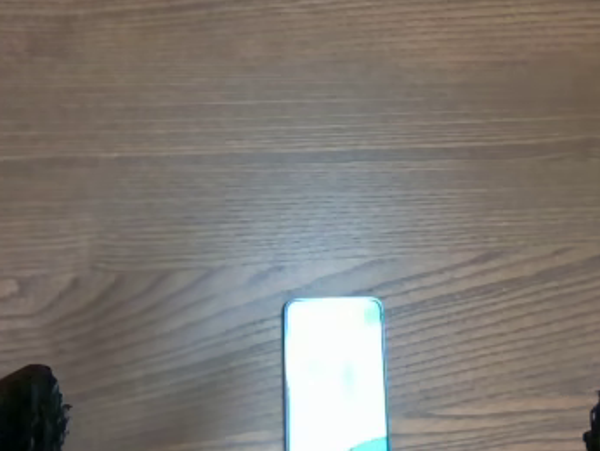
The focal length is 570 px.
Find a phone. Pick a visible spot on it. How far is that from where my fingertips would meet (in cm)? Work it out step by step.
Where the fingertips would meet: at (332, 398), depth ≈ 9.5 cm
Phone: at (333, 347), depth ≈ 42.1 cm
Ahead = object depth − fingertip depth = 42.1 − 9.5 = 32.6 cm
Right of the fingertips ≈ -0.2 cm
Down from the fingertips ≈ 7.7 cm
Distance = √(ahead² + right² + down²) = √(32.6² + (-0.2)² + 7.7²) = 33.5 cm
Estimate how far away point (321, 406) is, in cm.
40.9
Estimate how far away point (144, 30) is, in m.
0.46
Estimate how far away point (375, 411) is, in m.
0.42
